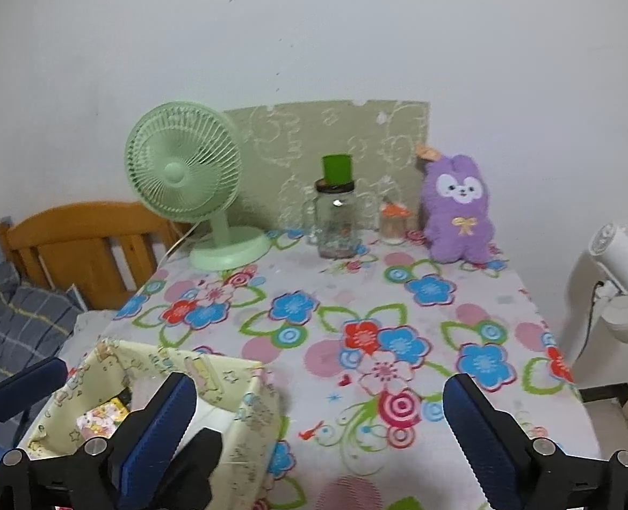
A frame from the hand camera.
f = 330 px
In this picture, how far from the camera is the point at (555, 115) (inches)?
20.9
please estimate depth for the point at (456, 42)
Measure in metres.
0.513
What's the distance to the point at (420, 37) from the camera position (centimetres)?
52.5
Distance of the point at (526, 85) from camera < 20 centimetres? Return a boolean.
false
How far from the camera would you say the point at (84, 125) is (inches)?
27.1
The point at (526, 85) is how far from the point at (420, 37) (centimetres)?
24.0
